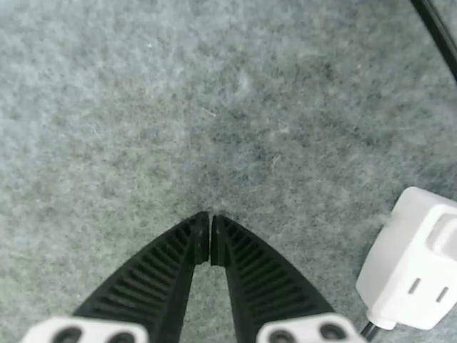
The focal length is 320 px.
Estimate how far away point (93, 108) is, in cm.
11.2
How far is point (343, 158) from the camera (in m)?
0.122
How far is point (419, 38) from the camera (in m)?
0.111
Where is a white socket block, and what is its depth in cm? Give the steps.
Pixel: (414, 268)
Opposite edges: (406, 189), (406, 324)
Apparent size = 324 − 189 = 135 px
Physical size ≈ 5.1 cm
Depth = focal length × physical size ÷ apparent size = 320 × 5.1 ÷ 135 = 12.1 cm
